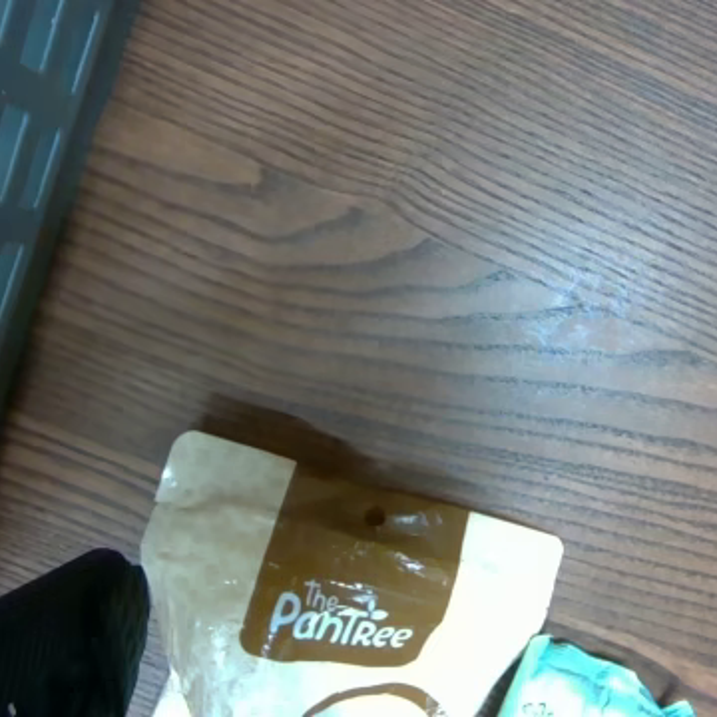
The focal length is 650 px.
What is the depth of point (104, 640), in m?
0.088
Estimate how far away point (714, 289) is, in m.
0.258
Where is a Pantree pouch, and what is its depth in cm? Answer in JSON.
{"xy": [351, 596], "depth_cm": 22.8}
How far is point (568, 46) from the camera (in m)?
0.245
